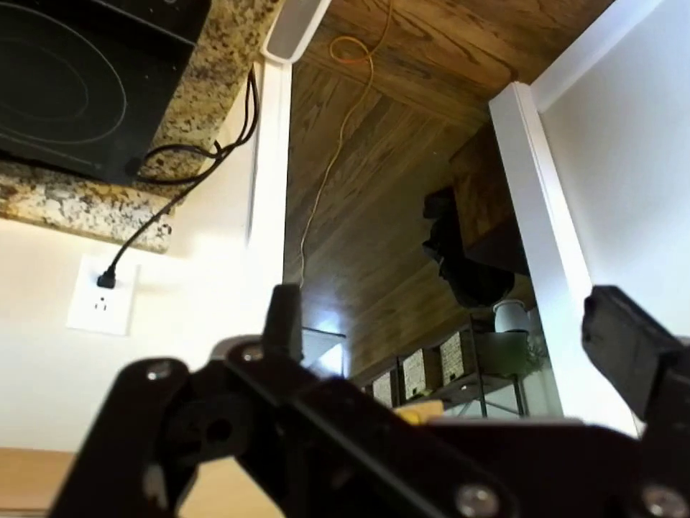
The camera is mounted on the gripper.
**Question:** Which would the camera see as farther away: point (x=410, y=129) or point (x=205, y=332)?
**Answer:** point (x=410, y=129)

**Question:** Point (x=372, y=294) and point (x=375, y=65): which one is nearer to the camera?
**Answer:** point (x=375, y=65)

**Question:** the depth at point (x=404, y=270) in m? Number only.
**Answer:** 3.20

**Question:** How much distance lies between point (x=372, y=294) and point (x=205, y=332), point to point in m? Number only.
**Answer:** 2.65

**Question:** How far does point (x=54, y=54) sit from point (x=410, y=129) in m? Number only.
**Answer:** 1.70

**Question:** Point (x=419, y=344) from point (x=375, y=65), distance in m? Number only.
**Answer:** 2.81

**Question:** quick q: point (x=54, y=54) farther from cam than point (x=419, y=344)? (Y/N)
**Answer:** N.

